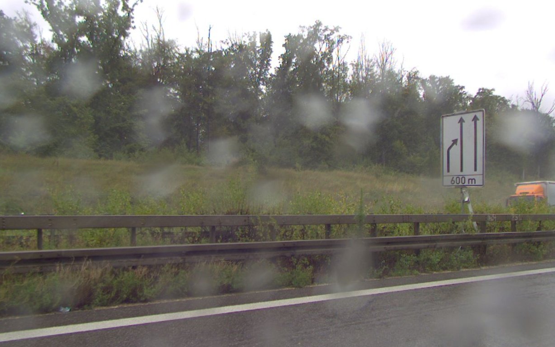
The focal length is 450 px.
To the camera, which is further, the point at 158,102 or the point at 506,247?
the point at 158,102

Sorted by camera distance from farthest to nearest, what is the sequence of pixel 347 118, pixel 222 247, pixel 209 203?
pixel 347 118 > pixel 209 203 > pixel 222 247

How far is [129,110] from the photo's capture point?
60.1 metres

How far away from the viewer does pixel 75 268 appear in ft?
19.6

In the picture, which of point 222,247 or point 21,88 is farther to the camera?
point 21,88

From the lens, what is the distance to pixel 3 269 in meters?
5.54

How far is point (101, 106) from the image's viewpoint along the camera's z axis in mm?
48751

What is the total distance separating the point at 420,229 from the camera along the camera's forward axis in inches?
466

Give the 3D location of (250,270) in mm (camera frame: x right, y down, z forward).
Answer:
(-471, 1577, 7474)

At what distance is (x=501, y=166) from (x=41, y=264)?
1142 centimetres

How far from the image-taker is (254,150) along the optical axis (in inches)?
2249

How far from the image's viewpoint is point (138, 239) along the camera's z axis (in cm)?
749

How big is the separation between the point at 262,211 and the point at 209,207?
107cm

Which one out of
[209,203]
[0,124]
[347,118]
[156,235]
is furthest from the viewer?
[347,118]

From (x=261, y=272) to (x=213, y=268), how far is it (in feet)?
2.94

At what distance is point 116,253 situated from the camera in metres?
6.40

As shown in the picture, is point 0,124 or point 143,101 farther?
point 143,101

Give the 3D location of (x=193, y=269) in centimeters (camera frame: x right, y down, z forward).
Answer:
(-133, 146, 690)

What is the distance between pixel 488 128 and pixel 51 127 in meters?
44.1

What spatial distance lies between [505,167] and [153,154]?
1643 inches

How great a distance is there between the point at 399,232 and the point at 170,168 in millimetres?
29694

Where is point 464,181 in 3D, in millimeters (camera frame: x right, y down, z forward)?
(5144, 239, 12800)

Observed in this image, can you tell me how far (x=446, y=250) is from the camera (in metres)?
10.8
